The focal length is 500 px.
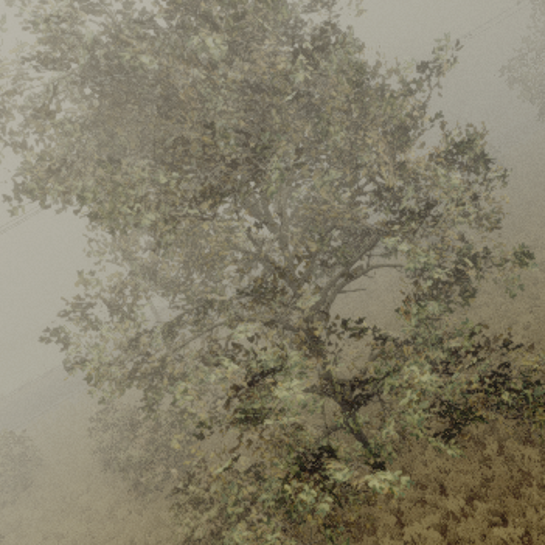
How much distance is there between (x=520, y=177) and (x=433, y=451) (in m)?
28.2

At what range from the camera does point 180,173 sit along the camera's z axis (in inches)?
327

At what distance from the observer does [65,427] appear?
2810 cm

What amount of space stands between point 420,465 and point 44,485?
17135mm

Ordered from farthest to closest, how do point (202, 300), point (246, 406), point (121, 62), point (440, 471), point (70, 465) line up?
1. point (70, 465)
2. point (202, 300)
3. point (440, 471)
4. point (246, 406)
5. point (121, 62)

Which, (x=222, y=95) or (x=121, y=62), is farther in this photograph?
(x=222, y=95)

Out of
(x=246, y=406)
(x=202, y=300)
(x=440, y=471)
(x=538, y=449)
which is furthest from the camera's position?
(x=202, y=300)

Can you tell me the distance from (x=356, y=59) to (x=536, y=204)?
984 inches

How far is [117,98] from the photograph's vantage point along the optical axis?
30.2 feet

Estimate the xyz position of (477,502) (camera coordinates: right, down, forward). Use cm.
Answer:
(477, 531, 1181)

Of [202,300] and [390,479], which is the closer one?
[390,479]

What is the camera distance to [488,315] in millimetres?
19312

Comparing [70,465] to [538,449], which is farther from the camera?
[70,465]

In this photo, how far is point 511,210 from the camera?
29.9 metres

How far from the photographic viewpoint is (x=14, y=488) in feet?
73.5

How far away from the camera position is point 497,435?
13.7 m

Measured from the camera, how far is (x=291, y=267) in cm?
1304

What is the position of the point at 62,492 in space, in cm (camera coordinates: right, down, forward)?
(-883, 921, 2117)

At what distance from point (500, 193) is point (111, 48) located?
31339mm

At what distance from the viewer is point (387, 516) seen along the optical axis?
12494mm
